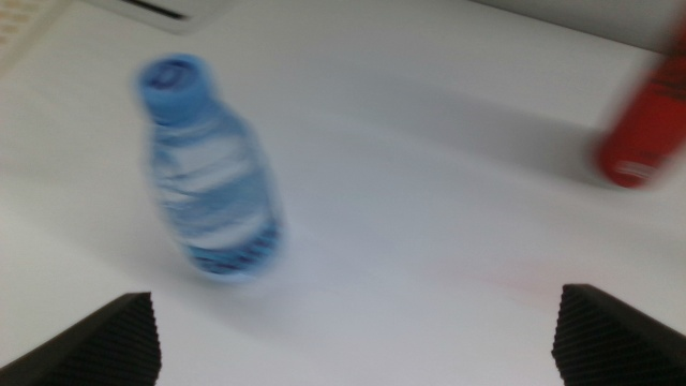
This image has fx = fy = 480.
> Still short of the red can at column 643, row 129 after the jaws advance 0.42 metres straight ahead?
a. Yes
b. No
b.
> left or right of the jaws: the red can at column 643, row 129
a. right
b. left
a.
